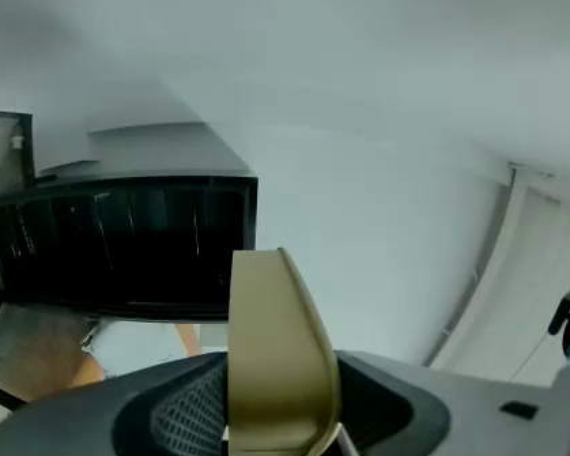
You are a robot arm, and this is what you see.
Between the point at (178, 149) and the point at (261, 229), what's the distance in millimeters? 457 mm.
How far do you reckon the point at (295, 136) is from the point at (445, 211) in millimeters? 905 mm.
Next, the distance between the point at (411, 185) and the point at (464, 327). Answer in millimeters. 1331 mm.
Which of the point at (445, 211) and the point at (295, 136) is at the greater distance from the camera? The point at (445, 211).
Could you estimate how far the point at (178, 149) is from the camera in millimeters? 695 mm.
